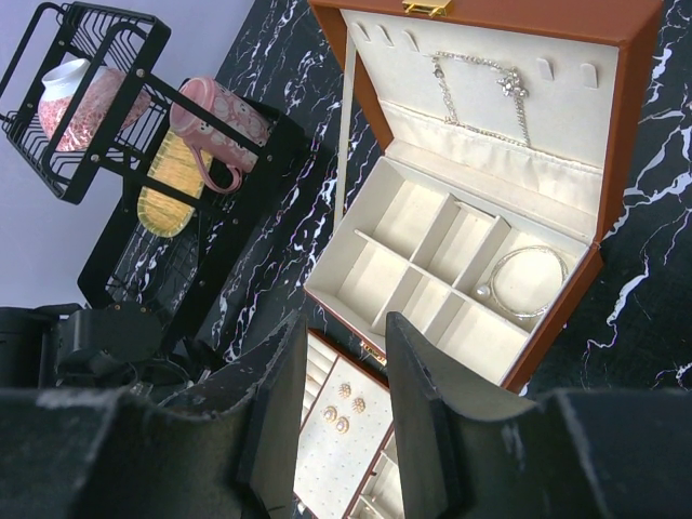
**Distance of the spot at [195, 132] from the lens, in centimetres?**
Approx. 52.8 centimetres.

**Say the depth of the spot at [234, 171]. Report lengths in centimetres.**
Approx. 61.2 centimetres.

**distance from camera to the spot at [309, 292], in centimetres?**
Approx. 45.3 centimetres.

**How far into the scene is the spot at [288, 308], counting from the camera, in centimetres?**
Approx. 54.8 centimetres.

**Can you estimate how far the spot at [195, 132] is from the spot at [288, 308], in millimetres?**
Approx. 251 millimetres.

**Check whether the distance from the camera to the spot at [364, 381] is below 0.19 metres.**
No.

